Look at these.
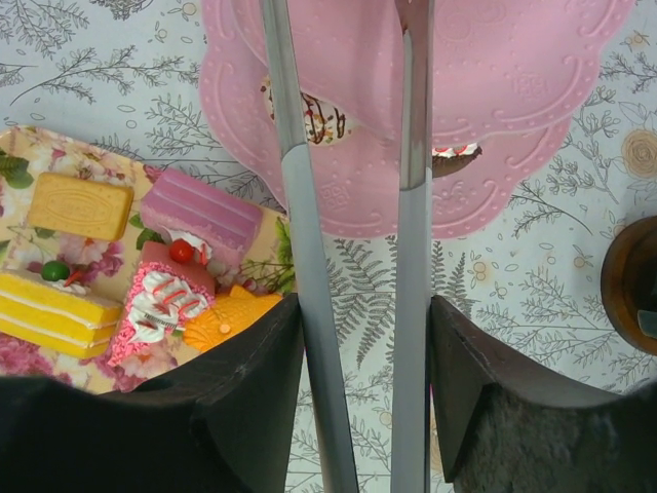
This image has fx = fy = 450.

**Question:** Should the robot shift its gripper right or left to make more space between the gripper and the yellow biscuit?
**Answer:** Right

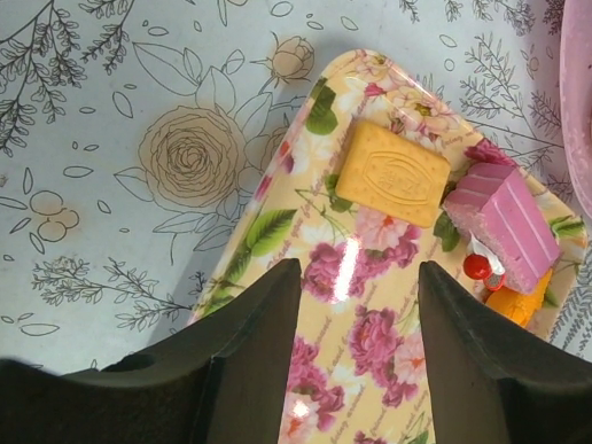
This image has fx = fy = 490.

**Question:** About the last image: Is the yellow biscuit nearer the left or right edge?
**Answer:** Right

